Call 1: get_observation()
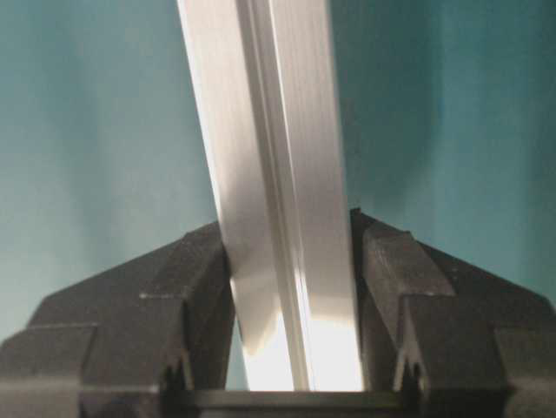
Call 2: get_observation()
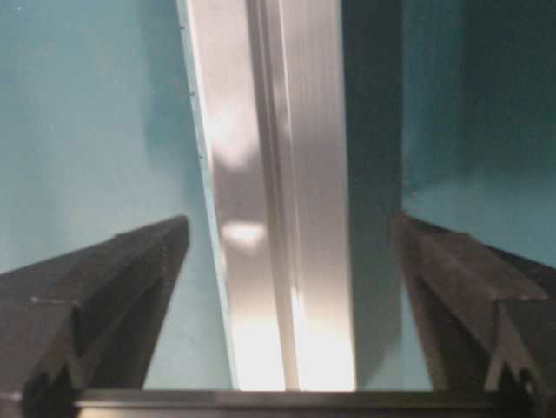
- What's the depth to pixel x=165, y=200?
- 18.2 centimetres
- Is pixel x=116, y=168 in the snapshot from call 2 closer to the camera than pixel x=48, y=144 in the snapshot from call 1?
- Yes
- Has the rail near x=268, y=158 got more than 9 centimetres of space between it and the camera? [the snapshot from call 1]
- Yes
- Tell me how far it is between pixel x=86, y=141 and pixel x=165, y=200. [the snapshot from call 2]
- 3.0 centimetres
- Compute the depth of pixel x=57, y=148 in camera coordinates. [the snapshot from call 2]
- 17.6 centimetres
